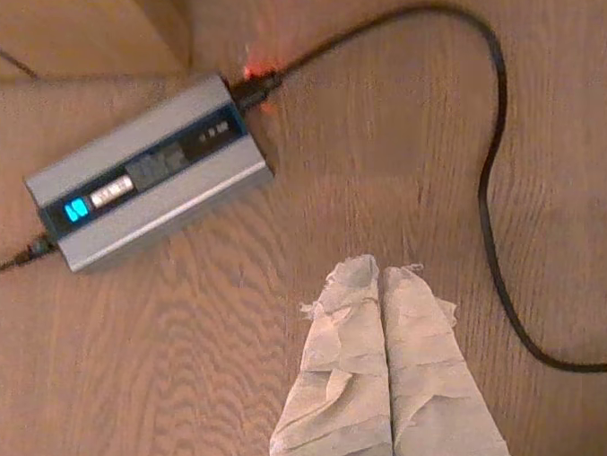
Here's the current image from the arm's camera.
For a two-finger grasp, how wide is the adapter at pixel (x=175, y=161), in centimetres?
I'd say 11.3 cm.
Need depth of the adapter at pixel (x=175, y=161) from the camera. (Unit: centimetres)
Looks like 58.2 cm.
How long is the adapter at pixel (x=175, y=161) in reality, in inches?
About 8.8 in, I think.
